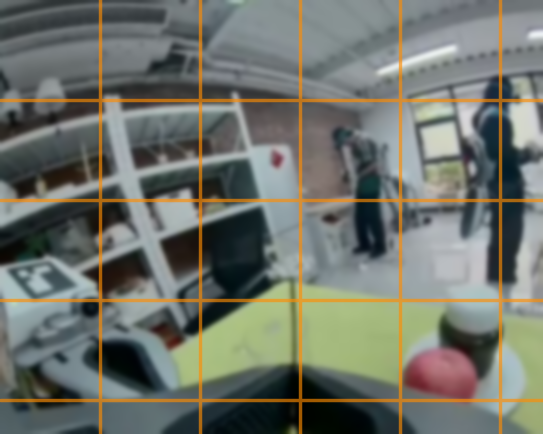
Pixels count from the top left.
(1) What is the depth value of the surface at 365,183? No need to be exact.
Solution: roughly 226 cm
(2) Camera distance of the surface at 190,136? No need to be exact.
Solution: roughly 200 cm
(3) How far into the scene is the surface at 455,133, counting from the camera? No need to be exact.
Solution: roughly 320 cm
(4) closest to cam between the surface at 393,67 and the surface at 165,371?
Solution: the surface at 165,371
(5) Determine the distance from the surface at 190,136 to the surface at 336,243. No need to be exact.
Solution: roughly 198 cm
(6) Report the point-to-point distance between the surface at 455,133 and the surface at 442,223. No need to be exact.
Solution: roughly 191 cm
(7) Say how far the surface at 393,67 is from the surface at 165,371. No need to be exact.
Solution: roughly 357 cm
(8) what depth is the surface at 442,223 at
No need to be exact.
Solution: roughly 276 cm
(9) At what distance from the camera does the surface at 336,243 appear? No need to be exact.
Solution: roughly 257 cm
